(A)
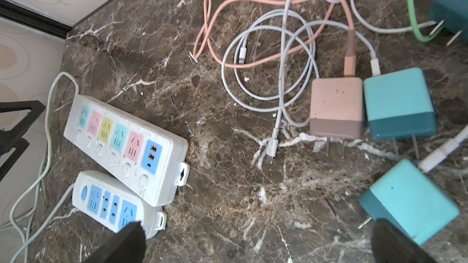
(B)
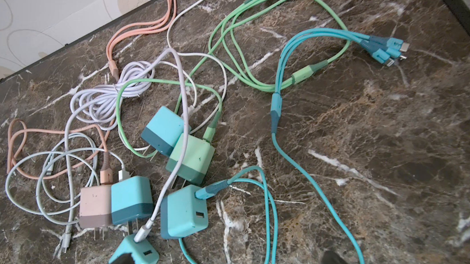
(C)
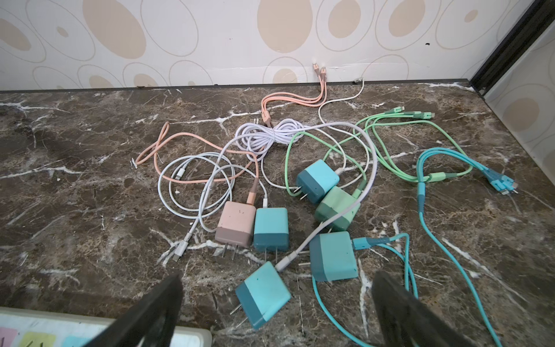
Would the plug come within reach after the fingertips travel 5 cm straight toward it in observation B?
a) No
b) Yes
a)
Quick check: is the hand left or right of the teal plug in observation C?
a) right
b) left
b)
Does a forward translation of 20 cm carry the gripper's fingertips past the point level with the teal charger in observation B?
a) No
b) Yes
b)
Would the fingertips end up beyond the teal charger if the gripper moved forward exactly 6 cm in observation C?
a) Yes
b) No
b)
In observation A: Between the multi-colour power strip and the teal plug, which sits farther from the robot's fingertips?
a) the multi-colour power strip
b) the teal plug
a)
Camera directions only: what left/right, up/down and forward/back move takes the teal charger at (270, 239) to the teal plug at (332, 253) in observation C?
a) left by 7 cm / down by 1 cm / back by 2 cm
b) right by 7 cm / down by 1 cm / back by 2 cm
b)
